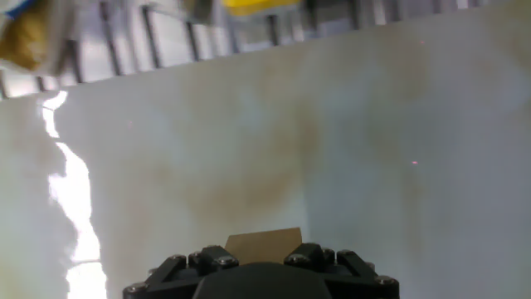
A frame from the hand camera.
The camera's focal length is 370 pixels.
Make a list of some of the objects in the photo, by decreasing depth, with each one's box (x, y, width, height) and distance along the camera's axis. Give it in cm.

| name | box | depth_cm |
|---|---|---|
| metal rack | [0, 0, 480, 99] | 36.9 |
| clear plastic bag | [0, 0, 76, 76] | 34.4 |

